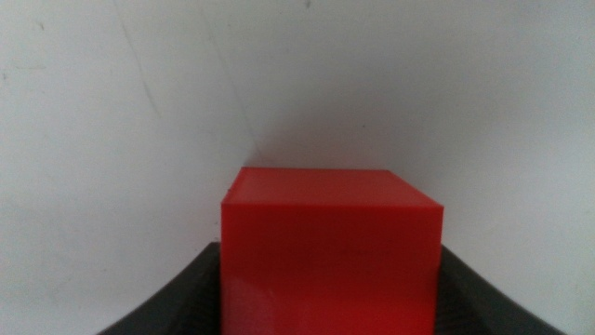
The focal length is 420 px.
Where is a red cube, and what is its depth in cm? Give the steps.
Pixel: (331, 232)
Edges: (221, 250), (439, 254)
Size in the image = sqrt((439 - 221)^2 + (254 - 250)^2) = 218 px
True size: about 5.3 cm
Distance from the camera = focal length * true size / size in the image = 420 * 5.3 / 218 = 10.2 cm
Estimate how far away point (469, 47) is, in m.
0.140
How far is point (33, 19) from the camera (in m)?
0.130
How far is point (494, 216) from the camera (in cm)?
15.0
